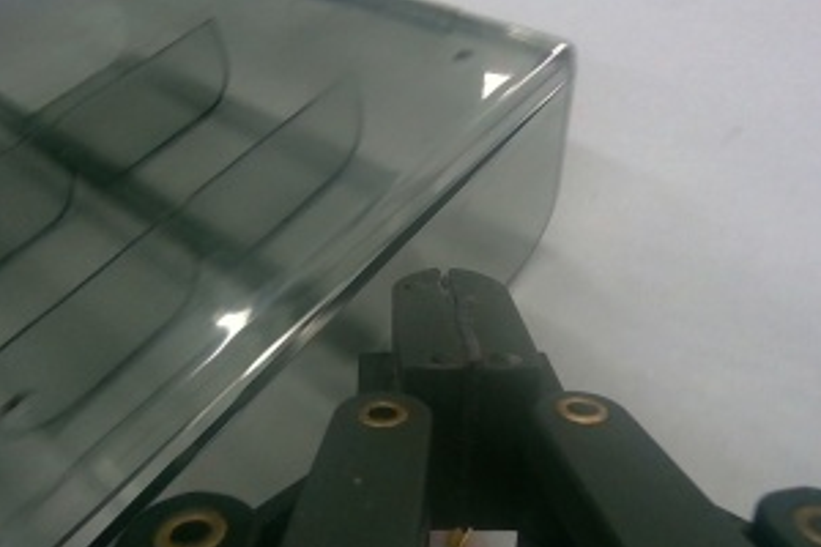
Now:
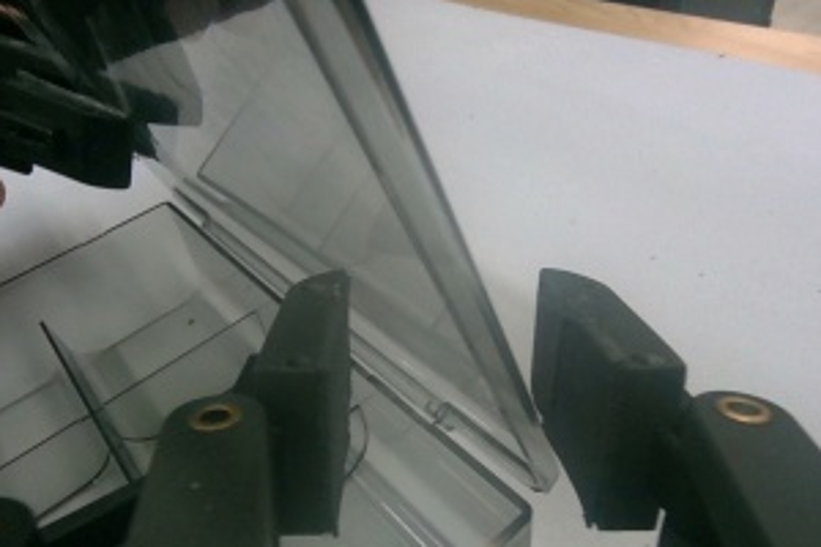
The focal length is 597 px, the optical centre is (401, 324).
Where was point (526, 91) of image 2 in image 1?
out of view
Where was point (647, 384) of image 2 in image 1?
on the gripper
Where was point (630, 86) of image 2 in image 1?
out of view
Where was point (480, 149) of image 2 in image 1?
out of view
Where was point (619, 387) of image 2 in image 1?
on the gripper
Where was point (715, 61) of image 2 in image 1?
out of view
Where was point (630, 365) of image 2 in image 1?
on the gripper
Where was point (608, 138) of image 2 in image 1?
out of view
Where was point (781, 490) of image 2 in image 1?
on the gripper
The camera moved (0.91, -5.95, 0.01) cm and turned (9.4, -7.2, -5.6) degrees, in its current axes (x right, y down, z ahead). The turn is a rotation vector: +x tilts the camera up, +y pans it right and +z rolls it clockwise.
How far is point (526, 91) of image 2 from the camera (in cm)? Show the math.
Same point in image 1: out of view, so can't triangulate
Estimated depth ≈ 34.7 cm
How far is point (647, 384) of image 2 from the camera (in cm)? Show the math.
Same point in image 1: it moves with the camera, so can't triangulate
Estimated depth ≈ 7.2 cm
